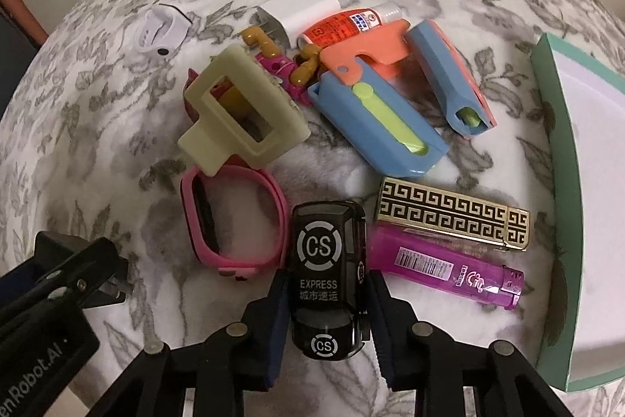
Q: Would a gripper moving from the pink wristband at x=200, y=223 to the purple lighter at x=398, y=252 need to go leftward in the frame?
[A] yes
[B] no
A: [B] no
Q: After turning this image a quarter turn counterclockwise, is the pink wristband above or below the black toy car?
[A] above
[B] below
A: [B] below
